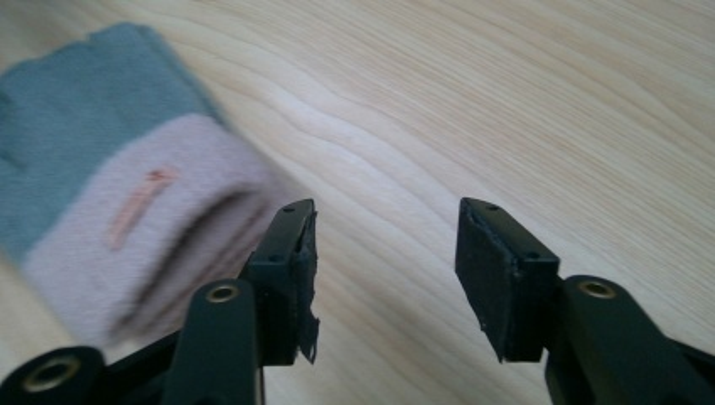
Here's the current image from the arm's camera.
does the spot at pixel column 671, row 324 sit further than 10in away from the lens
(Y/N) N.
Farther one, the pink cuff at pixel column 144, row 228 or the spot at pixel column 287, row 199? The spot at pixel column 287, row 199 is farther.
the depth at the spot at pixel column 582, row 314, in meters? Depth: 0.061m.
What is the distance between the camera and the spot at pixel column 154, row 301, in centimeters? Estimated at 12.0cm.
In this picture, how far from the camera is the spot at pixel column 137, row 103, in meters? Depth: 0.174m.
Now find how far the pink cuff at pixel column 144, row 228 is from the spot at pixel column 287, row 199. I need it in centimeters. 5.7cm or so.
